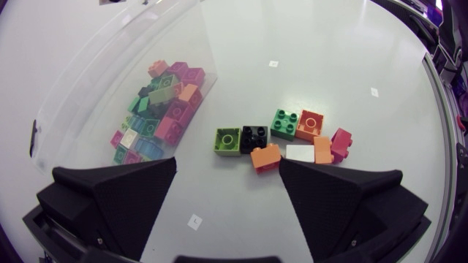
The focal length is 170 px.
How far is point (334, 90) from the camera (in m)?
0.22
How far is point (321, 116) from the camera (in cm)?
18.4
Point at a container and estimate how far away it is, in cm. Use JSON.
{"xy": [155, 32], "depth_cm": 13.6}
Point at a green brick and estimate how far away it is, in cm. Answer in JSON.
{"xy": [281, 128], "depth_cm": 19.5}
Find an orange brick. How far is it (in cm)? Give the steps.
Pixel: (265, 156)
Endpoints: (252, 162), (280, 153)
Size in the image = sqrt((280 - 252)**2 + (162 - 153)**2) = 29 px
True size ~ 3.1 cm
Depth = focal length * true size / size in the image = 170 * 3.1 / 29 = 18.2 cm
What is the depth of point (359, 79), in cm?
21.8
